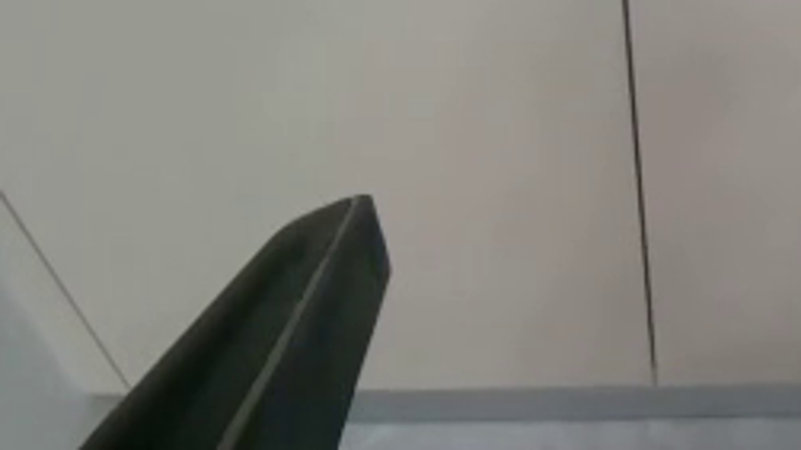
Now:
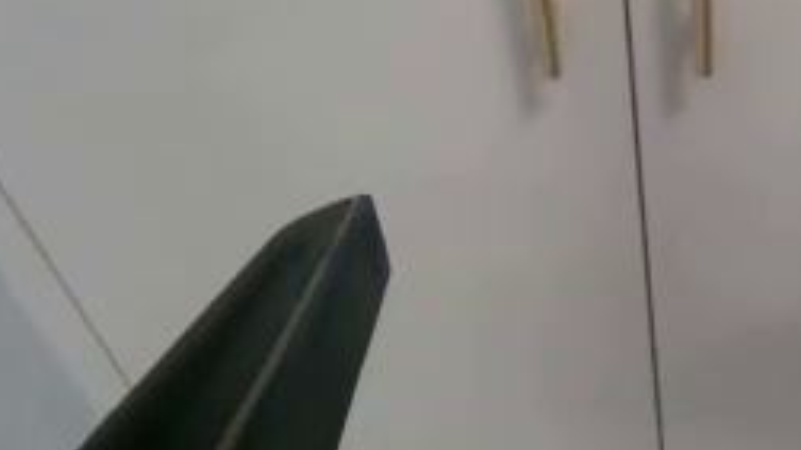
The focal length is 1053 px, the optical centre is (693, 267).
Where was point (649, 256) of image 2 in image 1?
[631, 67]
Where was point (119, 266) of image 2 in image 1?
[2, 79]
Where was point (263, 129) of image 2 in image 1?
out of view
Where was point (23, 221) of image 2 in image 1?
out of view
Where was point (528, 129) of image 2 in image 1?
out of view
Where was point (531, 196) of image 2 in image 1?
out of view
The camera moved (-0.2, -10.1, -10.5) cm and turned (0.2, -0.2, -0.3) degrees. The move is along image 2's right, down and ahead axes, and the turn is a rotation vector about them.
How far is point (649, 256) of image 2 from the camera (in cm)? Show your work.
Match in image 1: (631, 67)
Lens distortion: small
Corrected for the turn = (631, 67) rotated by (-0.2, 0.2, 0.3) degrees = (636, 71)
Shift in y = 71 - 256 = -185 px
Pixels from centre = 71 - 267 = -196 px
Depth = (focal length * move down - pixels from centre * move ahead) / shift = (1053 * (-10.1) - (-196) * (-10.5)) / (-185) = (-10635.3 - 2058) / (-185) = -12693.3 / (-185) = 68.6 cm
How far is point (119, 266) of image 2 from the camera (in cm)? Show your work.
Match in image 1: (2, 79)
Lens distortion: small
Corrected for the turn = (2, 79) rotated by (-0.2, 0.2, 0.3) degrees = (9, 80)
Shift in y = 80 - 266 = -186 px
Pixels from centre = 80 - 267 = -187 px
Depth = (focal length * move down - pixels from centre * move ahead) / shift = (1053 * (-10.1) - (-187) * (-10.5)) / (-186) = (-10635.3 - 1963.5) / (-186) = -12598.8 / (-186) = 67.7 cm
